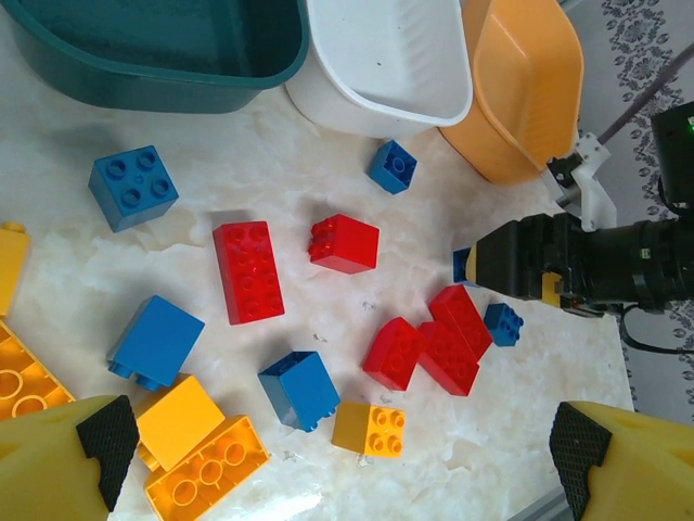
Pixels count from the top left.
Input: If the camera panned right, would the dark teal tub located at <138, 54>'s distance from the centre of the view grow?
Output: yes
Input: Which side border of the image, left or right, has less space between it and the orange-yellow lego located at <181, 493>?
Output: left
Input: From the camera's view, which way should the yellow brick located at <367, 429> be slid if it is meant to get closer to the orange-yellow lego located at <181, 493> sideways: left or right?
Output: left
